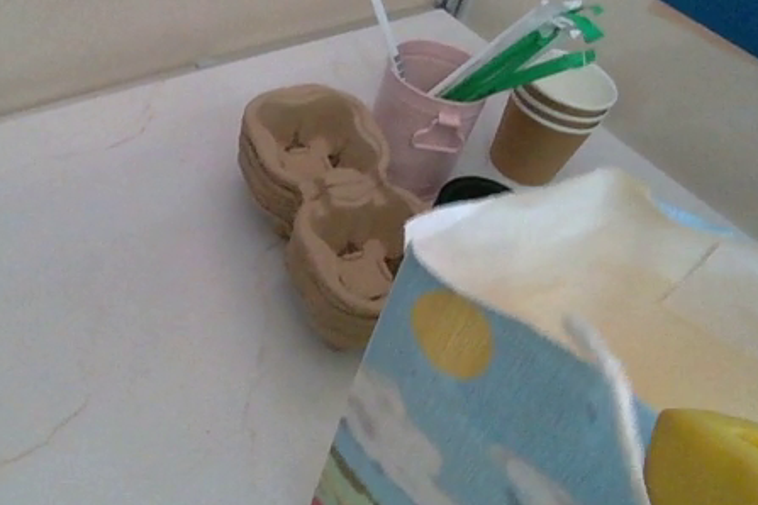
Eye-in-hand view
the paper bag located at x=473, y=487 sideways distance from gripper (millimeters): 57 to the right
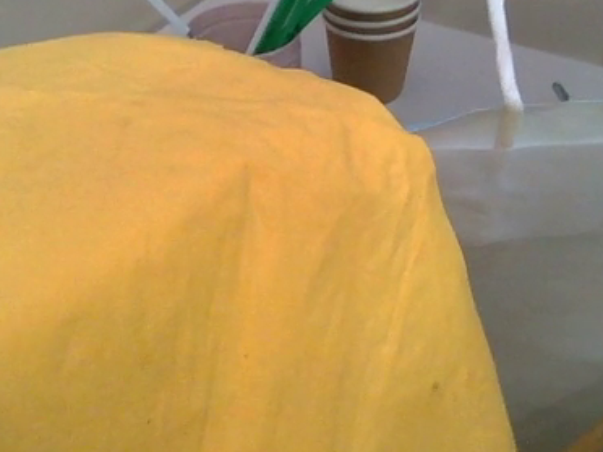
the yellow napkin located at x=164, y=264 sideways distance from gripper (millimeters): 27 to the left
